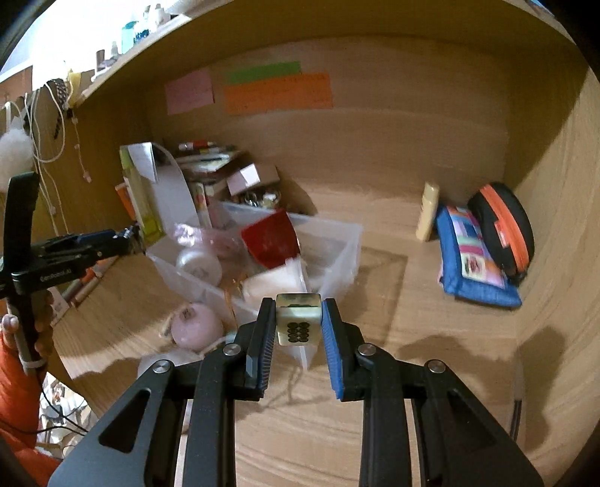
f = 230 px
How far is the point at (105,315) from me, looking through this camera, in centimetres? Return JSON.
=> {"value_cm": 27.8}
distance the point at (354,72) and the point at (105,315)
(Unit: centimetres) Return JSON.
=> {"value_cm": 56.6}
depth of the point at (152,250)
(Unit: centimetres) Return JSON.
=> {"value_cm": 29.0}
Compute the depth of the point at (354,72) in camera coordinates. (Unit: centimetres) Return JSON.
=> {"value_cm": 27.8}
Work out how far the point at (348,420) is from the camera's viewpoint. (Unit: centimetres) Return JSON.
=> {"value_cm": 16.6}
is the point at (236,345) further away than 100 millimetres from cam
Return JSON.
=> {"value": false}
